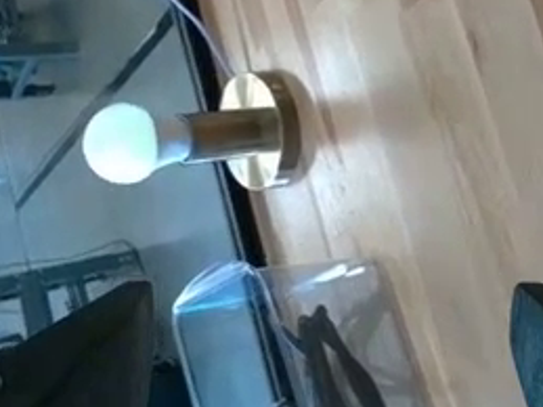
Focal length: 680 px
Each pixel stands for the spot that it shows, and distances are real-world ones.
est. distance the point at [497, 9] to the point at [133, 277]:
298.8 centimetres
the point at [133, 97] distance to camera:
294.7 centimetres
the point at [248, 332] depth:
56.7 centimetres
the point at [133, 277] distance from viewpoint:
321.0 centimetres
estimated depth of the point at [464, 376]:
42.1 centimetres
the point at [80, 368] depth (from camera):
7.7 centimetres
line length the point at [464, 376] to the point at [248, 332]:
20.2 centimetres
